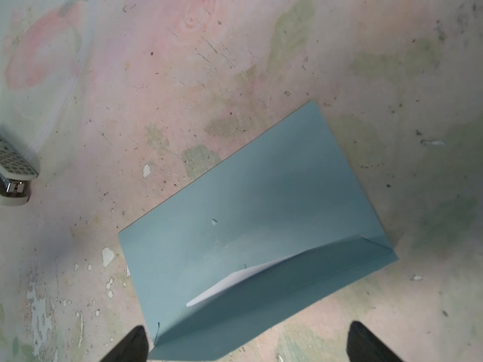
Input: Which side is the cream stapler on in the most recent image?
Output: left
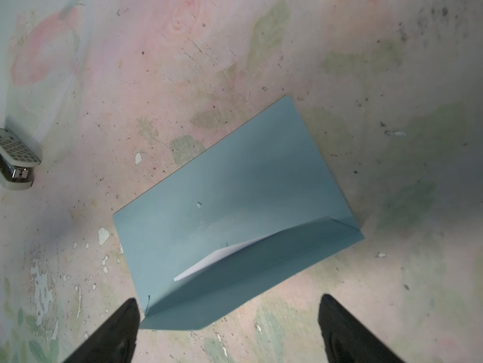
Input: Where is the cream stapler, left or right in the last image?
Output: left
